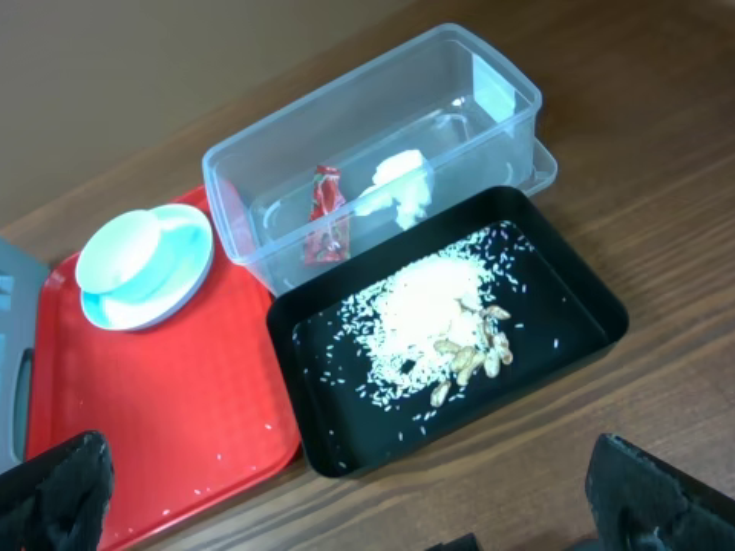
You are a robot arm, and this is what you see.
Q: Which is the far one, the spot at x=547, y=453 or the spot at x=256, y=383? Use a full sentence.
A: Of the spot at x=547, y=453 and the spot at x=256, y=383, the camera is farther from the spot at x=256, y=383.
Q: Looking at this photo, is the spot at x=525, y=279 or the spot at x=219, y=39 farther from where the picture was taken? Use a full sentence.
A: For the spot at x=525, y=279 versus the spot at x=219, y=39, the deeper object is the spot at x=219, y=39.
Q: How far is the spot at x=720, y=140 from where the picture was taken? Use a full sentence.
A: The range from the camera to the spot at x=720, y=140 is 0.472 m.
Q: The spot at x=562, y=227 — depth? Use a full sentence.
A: The camera is separated from the spot at x=562, y=227 by 0.472 m.
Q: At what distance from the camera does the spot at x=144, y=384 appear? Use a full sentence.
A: The spot at x=144, y=384 sits 0.516 m from the camera.
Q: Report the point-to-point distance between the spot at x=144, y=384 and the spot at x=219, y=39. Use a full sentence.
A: The vector from the spot at x=144, y=384 to the spot at x=219, y=39 has a length of 0.499 m.
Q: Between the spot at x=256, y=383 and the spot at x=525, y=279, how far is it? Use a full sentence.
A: Taking depth into account, the spot at x=525, y=279 and the spot at x=256, y=383 are 0.270 m apart.
